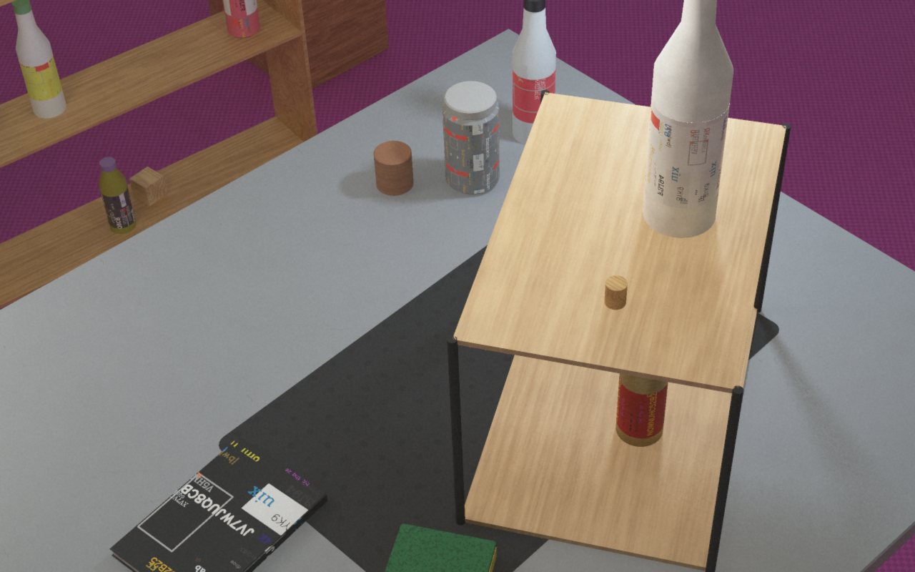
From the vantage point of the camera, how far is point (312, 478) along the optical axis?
1691 mm

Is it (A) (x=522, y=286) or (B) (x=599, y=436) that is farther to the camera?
(B) (x=599, y=436)

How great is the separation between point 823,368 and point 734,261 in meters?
0.35

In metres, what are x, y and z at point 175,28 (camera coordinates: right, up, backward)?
(-0.757, 0.690, -3.985)

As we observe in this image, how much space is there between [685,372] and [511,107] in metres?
0.86

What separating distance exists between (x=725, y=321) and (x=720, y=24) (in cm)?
262.0

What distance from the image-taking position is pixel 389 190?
80.04 inches

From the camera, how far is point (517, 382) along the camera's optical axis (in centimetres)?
177.8

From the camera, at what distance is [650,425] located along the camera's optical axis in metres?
1.68

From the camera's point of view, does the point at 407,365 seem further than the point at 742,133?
Yes

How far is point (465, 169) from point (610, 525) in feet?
1.92

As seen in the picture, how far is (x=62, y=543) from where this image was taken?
1.64 m

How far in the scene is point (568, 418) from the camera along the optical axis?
1735 mm

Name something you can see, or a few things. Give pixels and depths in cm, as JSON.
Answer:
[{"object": "bottle", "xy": [531, 68], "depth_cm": 201.7}, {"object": "cylinder", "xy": [393, 168], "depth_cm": 200.5}]

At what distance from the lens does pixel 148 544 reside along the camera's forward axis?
5.302 ft

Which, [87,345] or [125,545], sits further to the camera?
[87,345]

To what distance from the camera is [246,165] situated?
3075mm

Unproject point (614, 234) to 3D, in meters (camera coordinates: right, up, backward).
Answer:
(0.163, 0.054, -1.539)
